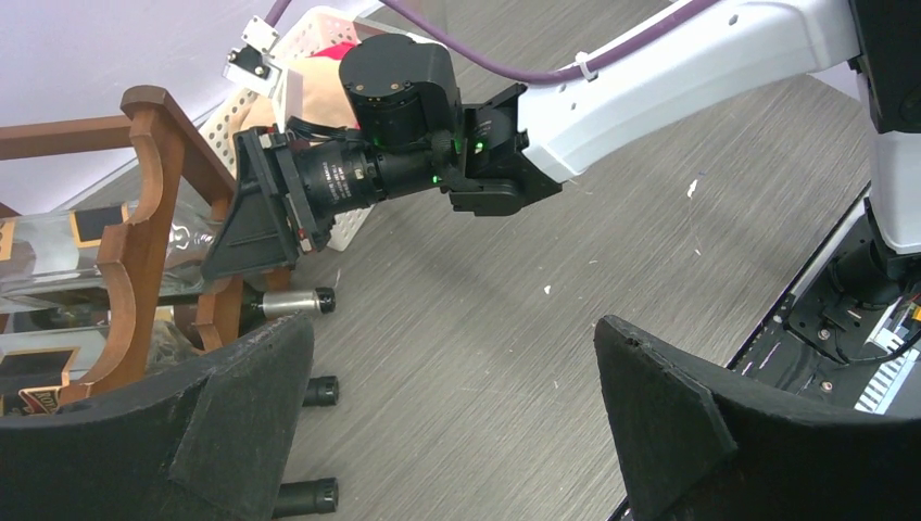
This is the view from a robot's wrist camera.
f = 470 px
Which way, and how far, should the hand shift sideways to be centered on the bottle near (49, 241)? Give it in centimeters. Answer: 30.6 centimeters to the left.
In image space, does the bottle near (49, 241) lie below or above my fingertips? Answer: Above.
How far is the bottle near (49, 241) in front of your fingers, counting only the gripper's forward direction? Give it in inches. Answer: 6.1 inches.
